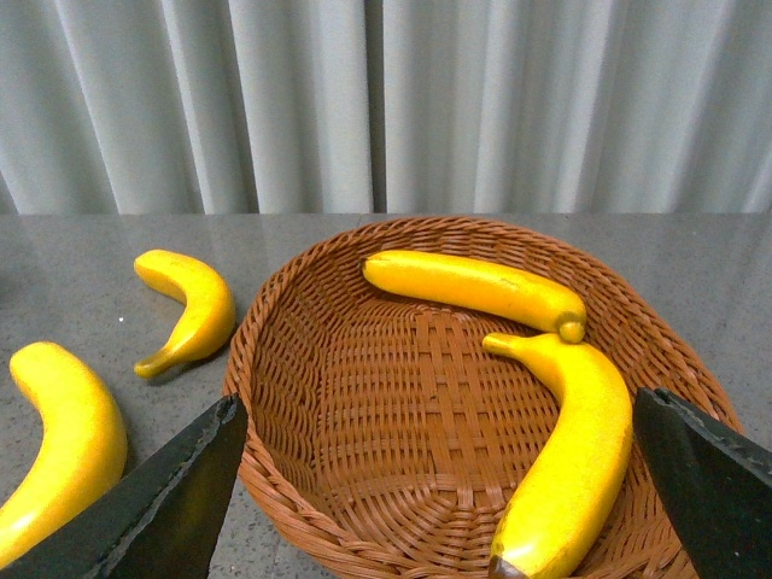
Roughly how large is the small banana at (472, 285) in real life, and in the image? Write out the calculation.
Physical size ≈ 17.6 cm
Endpoints: (368, 256), (586, 317)
Apparent size = √((586 − 368)² + (317 − 256)²) = 226 px
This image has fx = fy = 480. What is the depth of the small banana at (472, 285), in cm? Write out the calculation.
Distance = focal length × physical size / apparent size = 480 × 17.6 / 226 = 37.4 cm
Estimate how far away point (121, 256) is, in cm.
53.5
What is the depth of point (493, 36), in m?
0.545
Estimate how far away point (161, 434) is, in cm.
30.3
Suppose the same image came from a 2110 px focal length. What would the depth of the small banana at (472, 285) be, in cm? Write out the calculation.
Distance = focal length × physical size / apparent size = 2110 × 17.6 / 226 = 164.3 cm
